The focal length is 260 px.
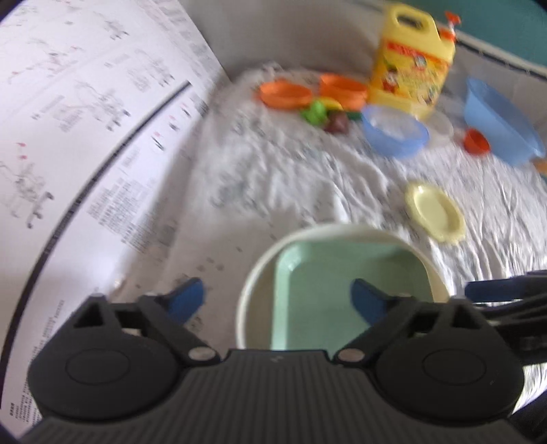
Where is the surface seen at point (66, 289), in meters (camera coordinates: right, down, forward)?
(-0.197, 0.066, 0.172)

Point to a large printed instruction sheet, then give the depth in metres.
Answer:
[85, 137], 0.216 metres

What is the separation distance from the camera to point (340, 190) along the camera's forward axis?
292 mm

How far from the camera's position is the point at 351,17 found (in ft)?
1.389

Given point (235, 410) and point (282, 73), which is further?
point (282, 73)

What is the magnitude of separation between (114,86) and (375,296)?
369mm

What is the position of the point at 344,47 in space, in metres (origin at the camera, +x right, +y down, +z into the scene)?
(0.162, -0.405, 0.482)

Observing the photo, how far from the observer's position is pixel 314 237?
8.82 inches

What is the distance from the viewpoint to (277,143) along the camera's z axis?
0.338 m

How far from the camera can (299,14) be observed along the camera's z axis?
440 millimetres

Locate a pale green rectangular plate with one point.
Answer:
(345,294)

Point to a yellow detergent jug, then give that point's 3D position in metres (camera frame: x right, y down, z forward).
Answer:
(414, 58), at (0.253, -0.294, 0.344)

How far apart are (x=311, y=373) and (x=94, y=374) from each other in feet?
0.181

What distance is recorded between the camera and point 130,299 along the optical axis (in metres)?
0.210

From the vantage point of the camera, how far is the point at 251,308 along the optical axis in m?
0.185

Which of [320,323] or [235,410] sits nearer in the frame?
[235,410]

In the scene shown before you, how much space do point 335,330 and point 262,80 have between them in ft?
1.546

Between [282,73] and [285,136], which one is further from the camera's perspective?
[282,73]

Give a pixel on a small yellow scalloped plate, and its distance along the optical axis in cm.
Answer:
[436,213], 27.7 cm

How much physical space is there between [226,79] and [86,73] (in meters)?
0.402

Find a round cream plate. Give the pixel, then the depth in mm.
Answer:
[253,294], 191 mm

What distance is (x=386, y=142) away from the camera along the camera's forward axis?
1.002ft

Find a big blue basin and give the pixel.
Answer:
[499, 123]
